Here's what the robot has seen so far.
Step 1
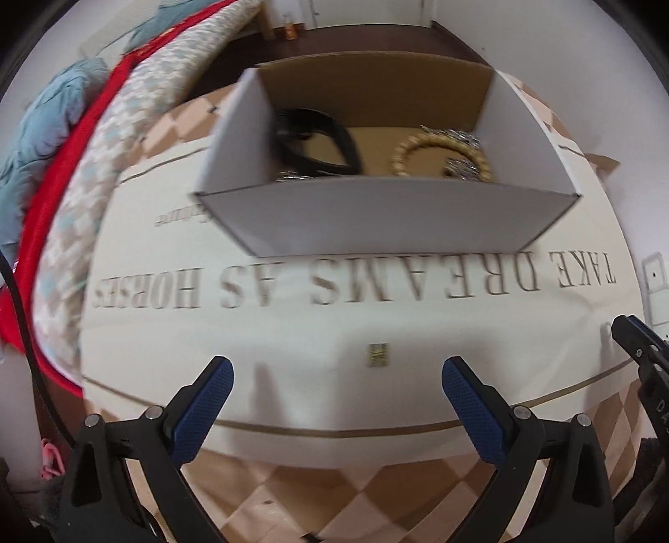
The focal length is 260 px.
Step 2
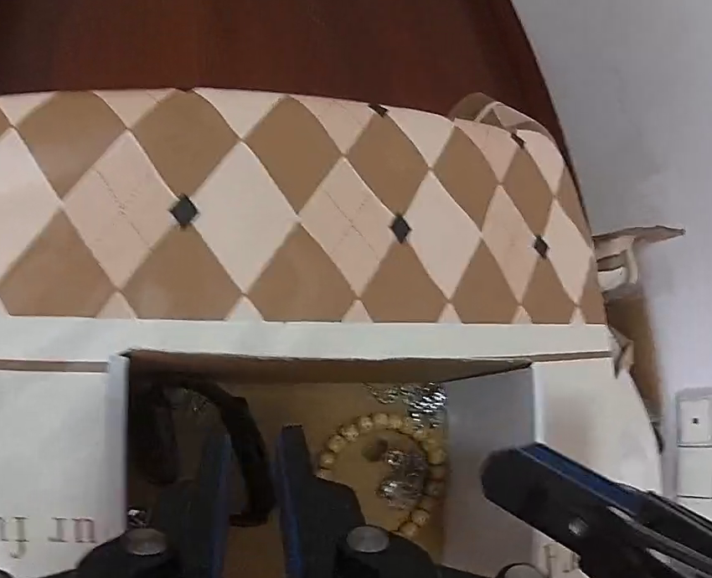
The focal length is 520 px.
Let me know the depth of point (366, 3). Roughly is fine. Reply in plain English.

Approximately 98 centimetres.

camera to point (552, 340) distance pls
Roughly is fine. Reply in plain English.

The depth is 33 centimetres.

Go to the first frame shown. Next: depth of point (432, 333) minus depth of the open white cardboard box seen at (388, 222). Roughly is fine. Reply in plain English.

Roughly 2 centimetres farther from the camera.

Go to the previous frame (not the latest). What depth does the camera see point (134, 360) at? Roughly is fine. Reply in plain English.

Maybe 15 centimetres.

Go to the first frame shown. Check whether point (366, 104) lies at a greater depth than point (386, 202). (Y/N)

Y

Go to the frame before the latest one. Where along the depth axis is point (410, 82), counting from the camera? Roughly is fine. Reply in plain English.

Point (410, 82) sits about 14 centimetres away.

